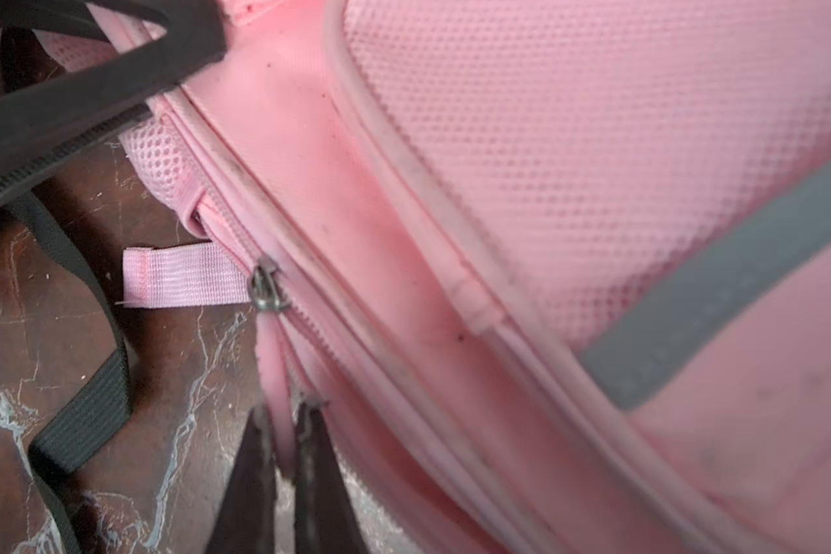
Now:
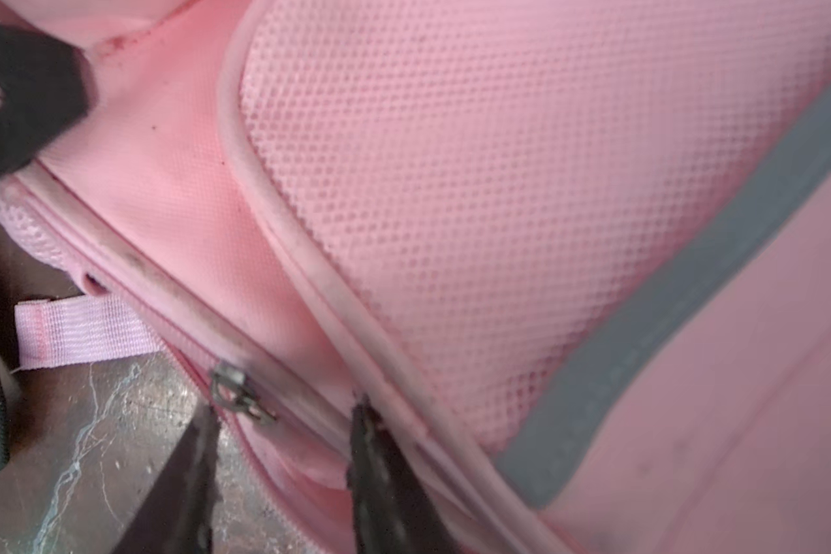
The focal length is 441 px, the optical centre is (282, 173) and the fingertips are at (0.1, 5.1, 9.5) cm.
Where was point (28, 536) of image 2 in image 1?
[152, 492]
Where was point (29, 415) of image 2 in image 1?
[146, 375]
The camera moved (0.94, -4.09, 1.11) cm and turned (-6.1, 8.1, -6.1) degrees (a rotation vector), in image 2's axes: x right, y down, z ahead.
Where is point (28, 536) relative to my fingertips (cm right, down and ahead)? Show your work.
Match in image 1: (152, 492)
Lens distortion: small
Corrected for the turn = (152, 492) rotated by (6.1, -8.1, 6.1) degrees = (61, 423)
Disparity in y = 423 - 536 = -113 px
Pixels from centre = 423 - 173 = 250 px
Depth = (focal length * move down - pixels from centre * move ahead) / disparity = (441 * (-4.09) - 250 * 1.11) / (-113) = (-1803.69 - 277.5) / (-113) = -2081.19 / (-113) = 18.4 cm
Right of the camera ≈ -10.6 cm
Down from the camera ≈ 14.2 cm
Offset = (right, down, depth) - fingertips = (-10.6, 14.2, 18.4) - (0.1, 5.1, 9.5) = (-10.7, 9.1, 8.9) cm
Is that point where the fingertips would close? no
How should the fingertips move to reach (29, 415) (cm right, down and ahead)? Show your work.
Match in image 1: (146, 375)
Lens distortion: small
Corrected for the turn = (146, 375) rotated by (6.1, -8.1, 6.1) degrees = (62, 312)
Disparity in y = 312 - 415 = -103 px
Pixels from centre = 312 - 173 = 139 px
Depth = (focal length * move down - pixels from centre * move ahead) / disparity = (441 * (-4.09) - 139 * 1.11) / (-103) = (-1803.69 - 154.29) / (-103) = -1957.98 / (-103) = 19.0 cm
Right of the camera ≈ -10.9 cm
Down from the camera ≈ 9.8 cm
Offset = (right, down, depth) - fingertips = (-10.9, 9.8, 19.0) - (0.1, 5.1, 9.5) = (-11.0, 4.7, 9.5) cm
Is that point where the fingertips would close? no
